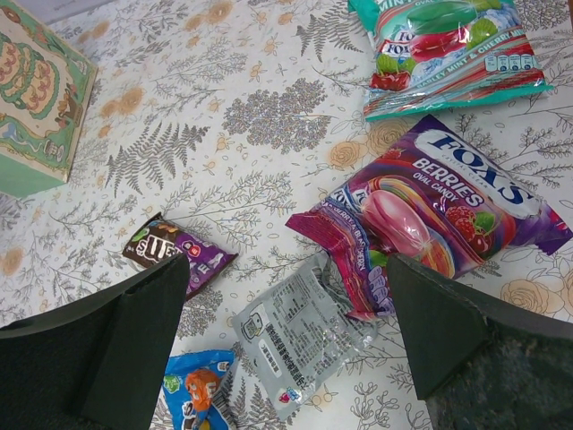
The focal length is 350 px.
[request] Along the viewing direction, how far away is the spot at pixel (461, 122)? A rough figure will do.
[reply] I'd estimate 11 in.
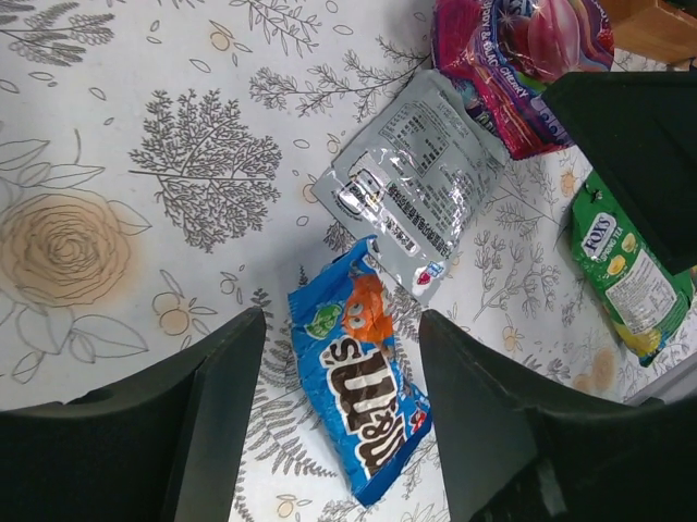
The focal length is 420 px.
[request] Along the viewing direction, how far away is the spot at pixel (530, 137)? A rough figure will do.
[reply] I'd estimate 9 in.
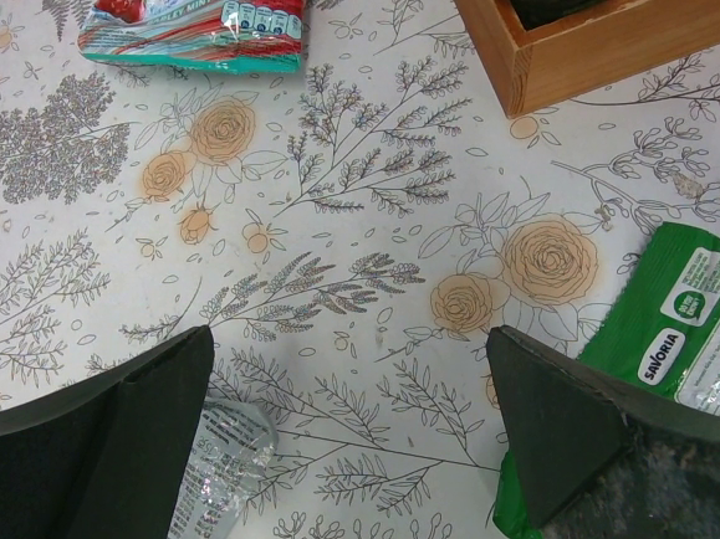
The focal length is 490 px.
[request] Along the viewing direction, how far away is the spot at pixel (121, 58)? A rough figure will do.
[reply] I'd estimate 11 in.
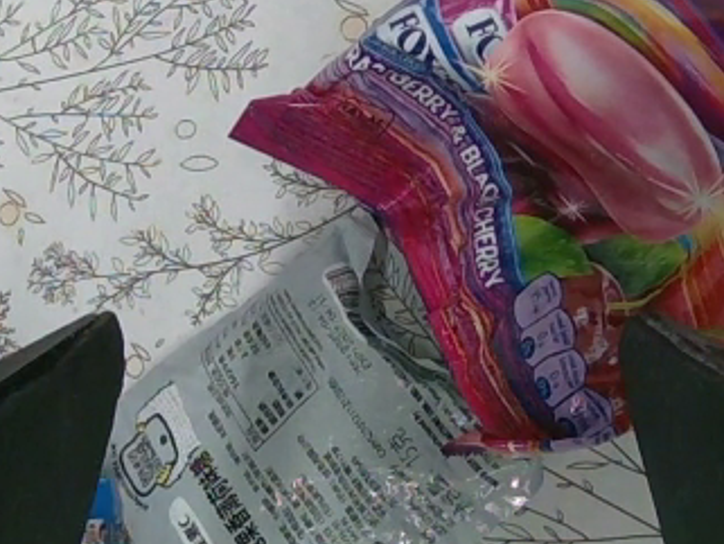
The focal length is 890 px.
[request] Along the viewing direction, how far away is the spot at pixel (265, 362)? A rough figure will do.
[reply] I'd estimate 9 in.
